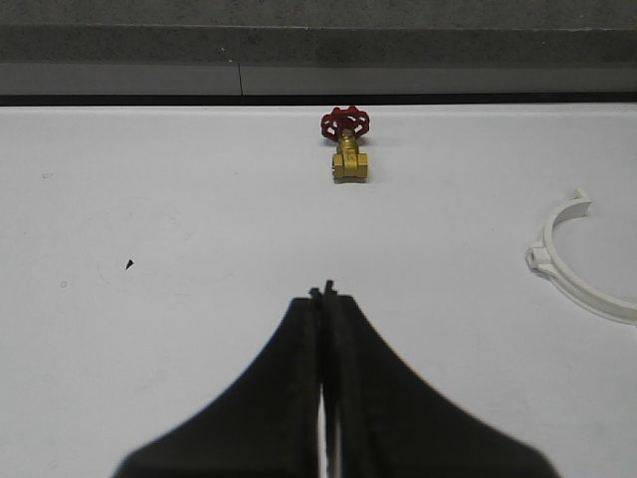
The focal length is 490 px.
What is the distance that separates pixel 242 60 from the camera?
1.740 feet

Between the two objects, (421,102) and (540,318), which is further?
(421,102)

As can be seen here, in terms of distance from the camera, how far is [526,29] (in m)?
0.517

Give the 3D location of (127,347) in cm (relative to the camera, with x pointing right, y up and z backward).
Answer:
(-14.1, -9.6, -36.1)

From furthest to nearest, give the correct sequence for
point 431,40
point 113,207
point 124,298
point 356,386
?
point 431,40 → point 113,207 → point 124,298 → point 356,386

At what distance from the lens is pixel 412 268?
41.9cm

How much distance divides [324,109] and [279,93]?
0.057 meters

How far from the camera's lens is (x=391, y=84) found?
56.6 centimetres

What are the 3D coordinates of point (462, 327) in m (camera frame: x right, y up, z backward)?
(0.111, -0.086, -0.380)

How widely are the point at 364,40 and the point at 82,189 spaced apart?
322mm

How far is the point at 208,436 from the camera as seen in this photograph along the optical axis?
62mm

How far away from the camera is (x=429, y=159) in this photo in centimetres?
51.8

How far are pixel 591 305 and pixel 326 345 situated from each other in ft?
1.172

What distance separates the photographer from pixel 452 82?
1.862ft

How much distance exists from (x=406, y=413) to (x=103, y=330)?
13.89 inches

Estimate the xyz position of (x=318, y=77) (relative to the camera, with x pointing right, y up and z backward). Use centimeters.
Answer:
(0.0, 15.8, -55.4)

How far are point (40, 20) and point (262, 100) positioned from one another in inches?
9.28

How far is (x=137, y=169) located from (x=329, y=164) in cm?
19.4

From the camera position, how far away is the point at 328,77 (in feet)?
1.820

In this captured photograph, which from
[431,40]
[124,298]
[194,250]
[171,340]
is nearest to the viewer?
[171,340]

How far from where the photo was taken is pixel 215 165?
1.648ft

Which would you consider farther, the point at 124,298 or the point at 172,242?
the point at 172,242

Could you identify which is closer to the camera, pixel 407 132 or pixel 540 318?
pixel 540 318
